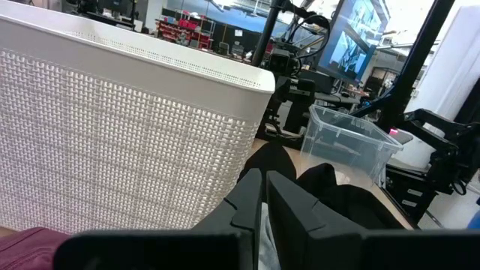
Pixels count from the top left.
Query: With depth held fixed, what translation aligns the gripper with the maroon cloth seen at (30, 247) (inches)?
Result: left 8.0; down 4.5
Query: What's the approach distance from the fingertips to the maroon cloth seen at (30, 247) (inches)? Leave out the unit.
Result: 2.9
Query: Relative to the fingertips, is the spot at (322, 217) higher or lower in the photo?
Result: lower
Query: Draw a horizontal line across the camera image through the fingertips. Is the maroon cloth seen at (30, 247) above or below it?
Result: below
